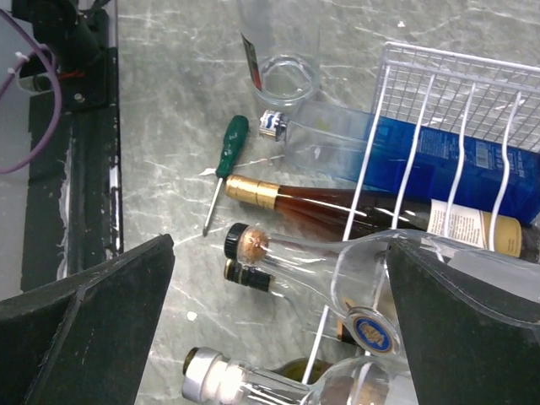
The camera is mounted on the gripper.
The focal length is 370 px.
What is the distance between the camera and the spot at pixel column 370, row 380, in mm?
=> 214 mm
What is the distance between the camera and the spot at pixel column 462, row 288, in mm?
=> 86 mm
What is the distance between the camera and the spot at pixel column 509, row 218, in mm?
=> 331 mm
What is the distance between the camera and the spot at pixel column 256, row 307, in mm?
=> 401 mm
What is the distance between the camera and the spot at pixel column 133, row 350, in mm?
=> 118 mm
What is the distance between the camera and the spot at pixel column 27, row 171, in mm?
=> 504 mm
